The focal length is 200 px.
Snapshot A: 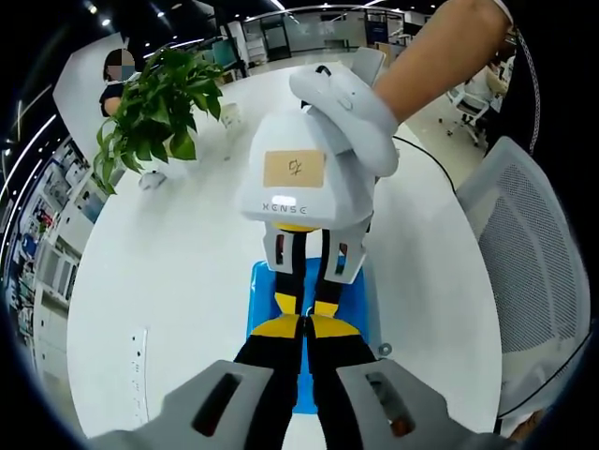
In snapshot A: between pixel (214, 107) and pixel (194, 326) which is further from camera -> My answer is pixel (214, 107).
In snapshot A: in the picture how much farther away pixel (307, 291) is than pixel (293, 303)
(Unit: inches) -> Pixel (307, 291) is farther by 2.8 inches.
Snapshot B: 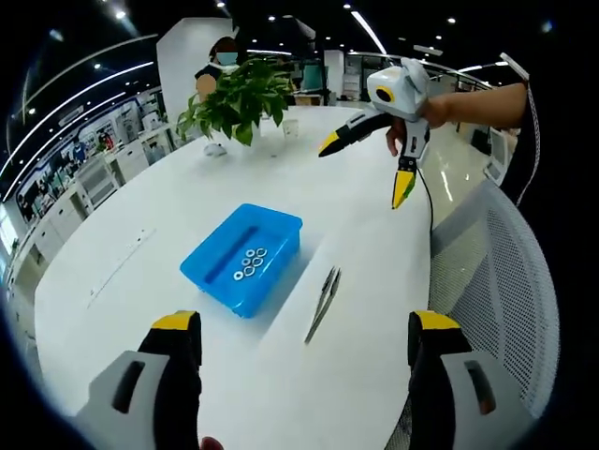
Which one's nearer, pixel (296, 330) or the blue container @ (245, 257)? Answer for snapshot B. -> Pixel (296, 330), by the look of it.
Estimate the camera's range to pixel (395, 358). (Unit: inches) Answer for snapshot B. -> Pixel (395, 358) sits about 7.2 inches away.
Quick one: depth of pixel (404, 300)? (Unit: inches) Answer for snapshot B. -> Somewhere near 9.5 inches.
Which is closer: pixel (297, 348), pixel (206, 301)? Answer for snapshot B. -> That would be pixel (297, 348).
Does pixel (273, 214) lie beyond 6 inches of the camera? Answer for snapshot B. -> Yes
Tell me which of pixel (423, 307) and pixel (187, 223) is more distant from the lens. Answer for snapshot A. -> Pixel (187, 223).
